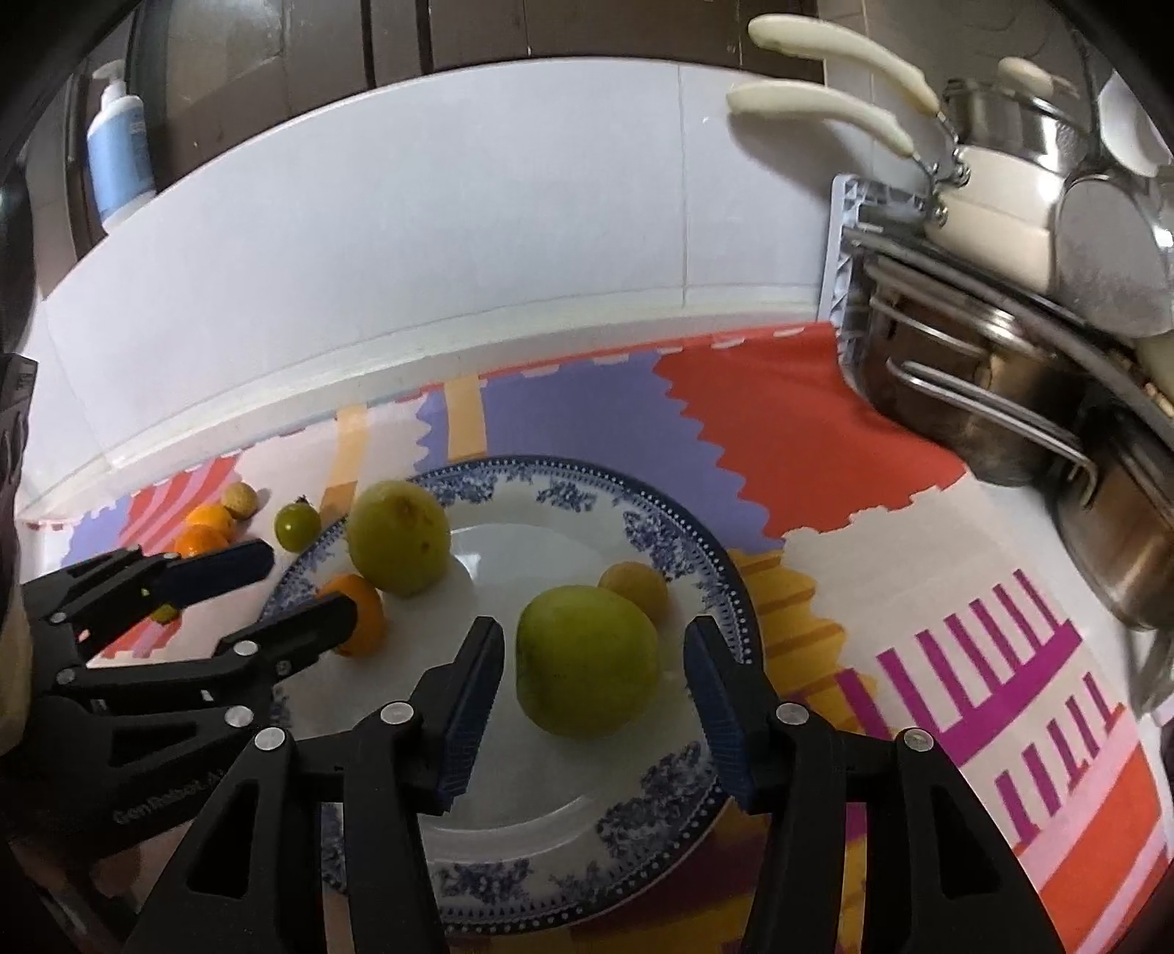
<question>Give me the depth of the green fruit. Use inches. A rough figure will do.</question>
<answer>About 4 inches</answer>
<question>Exceeds 0.9 inches in width: the green fruit? True or false?</question>
<answer>True</answer>
